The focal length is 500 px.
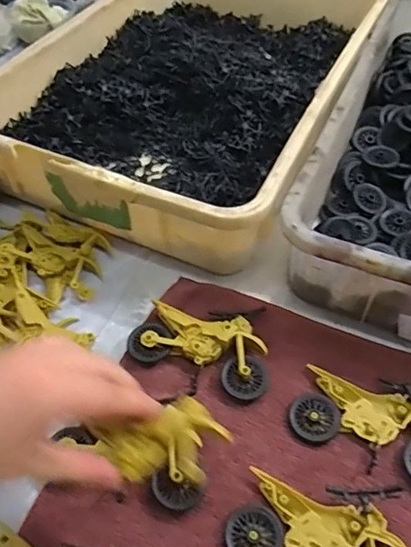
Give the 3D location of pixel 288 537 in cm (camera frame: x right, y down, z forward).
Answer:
(5.4, 17.2, 33.4)

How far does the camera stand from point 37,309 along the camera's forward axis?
0.43 m

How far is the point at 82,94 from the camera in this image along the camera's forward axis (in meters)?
0.60

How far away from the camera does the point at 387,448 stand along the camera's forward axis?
0.37 metres

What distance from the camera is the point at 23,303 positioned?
16.91 inches

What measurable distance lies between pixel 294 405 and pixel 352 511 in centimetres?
8.1

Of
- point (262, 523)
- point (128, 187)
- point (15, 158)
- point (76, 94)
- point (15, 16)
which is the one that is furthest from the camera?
point (15, 16)

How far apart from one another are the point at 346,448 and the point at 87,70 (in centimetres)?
51.8

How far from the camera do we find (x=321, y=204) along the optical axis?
52.9 cm

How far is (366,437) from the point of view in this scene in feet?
1.23

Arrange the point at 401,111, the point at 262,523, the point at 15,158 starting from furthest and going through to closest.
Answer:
the point at 401,111 → the point at 15,158 → the point at 262,523

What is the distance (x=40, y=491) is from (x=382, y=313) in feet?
1.00

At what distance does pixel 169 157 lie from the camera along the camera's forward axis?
0.59 meters

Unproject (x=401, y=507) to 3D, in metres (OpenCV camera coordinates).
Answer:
(0.135, 0.161, 0.354)

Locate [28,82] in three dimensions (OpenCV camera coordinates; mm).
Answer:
(-211, -228, 581)

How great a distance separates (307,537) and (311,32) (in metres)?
0.67

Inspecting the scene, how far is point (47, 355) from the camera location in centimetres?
26.2

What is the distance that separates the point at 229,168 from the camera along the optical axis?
21.28 inches

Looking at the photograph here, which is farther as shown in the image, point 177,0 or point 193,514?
point 177,0

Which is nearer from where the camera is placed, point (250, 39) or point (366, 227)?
point (366, 227)

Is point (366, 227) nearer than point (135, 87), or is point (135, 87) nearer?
point (366, 227)

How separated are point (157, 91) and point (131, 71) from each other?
4.6cm

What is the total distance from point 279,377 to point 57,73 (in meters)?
0.46
